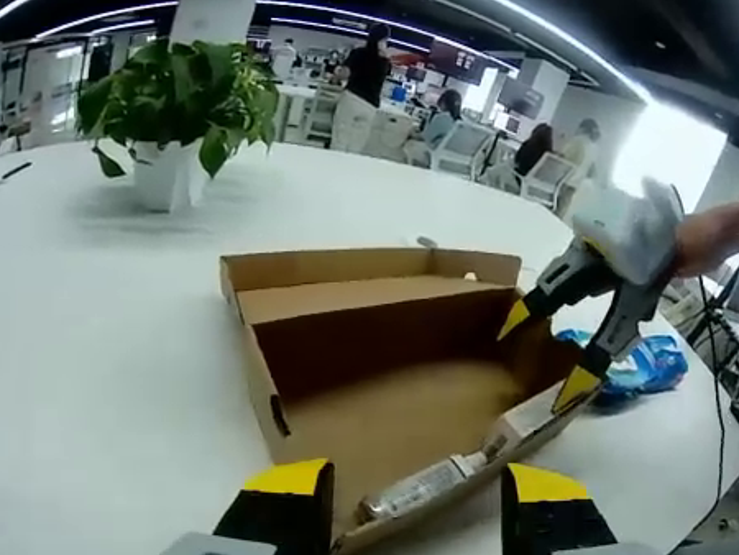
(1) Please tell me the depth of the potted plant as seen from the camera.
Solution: The potted plant lies at roughly 398 millimeters from the camera.
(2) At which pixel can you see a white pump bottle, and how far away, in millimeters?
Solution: I can't see the white pump bottle here.
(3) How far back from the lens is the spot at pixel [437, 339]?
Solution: Along the camera's viewing axis, the spot at pixel [437, 339] is 349 millimeters out.
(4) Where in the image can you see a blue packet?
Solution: [649, 365]
